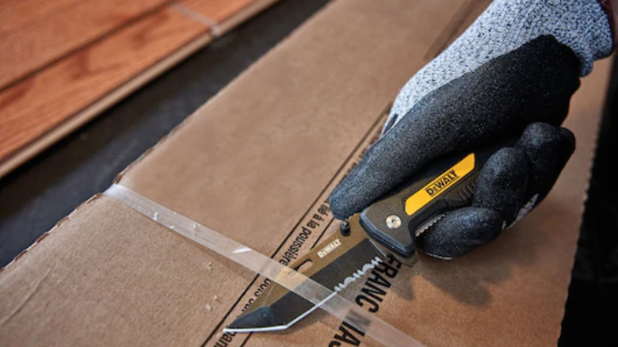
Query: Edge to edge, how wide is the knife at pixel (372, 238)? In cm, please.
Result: 3.9
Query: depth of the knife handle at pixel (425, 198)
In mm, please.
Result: 360
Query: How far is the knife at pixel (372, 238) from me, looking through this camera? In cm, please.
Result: 36.3
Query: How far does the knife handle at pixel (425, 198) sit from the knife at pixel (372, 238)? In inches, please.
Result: 1.4
